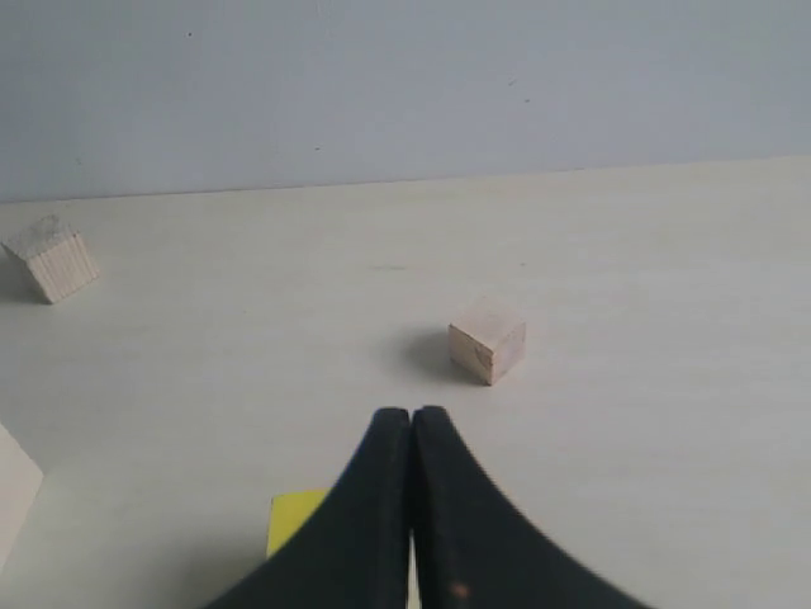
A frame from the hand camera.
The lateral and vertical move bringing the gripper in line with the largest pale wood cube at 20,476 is 0.24 m left and 0.18 m down.
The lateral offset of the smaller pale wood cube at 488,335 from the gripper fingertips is 0.06 m right.
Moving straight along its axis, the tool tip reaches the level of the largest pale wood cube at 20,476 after 0.24 m.
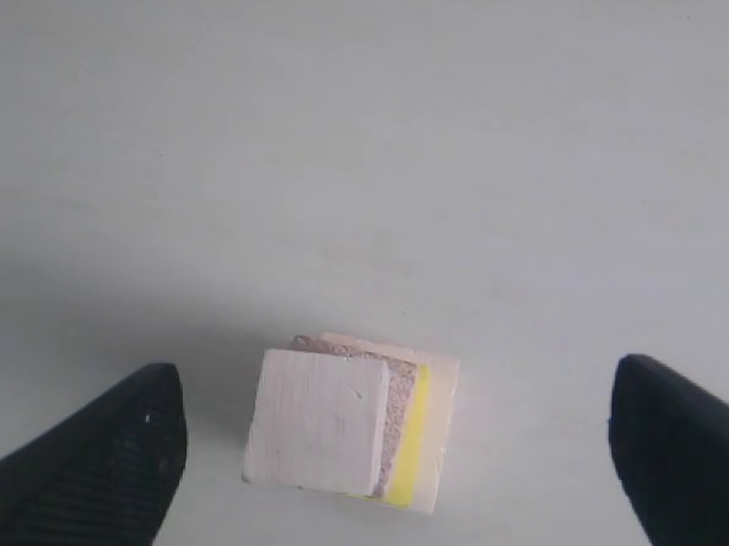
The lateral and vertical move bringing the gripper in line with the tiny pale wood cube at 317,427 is 0.02 m left and 0.05 m down.
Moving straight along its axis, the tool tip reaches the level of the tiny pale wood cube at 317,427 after 0.05 m.
